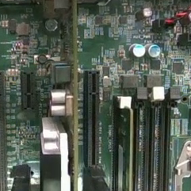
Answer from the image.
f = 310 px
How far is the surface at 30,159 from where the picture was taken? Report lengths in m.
0.208 m
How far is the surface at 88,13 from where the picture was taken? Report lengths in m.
0.203 m
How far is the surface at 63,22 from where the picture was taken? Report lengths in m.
0.195 m
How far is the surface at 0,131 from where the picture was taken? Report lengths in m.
0.202 m
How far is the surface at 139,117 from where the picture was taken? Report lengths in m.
0.214 m
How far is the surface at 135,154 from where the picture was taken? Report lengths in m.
0.217 m
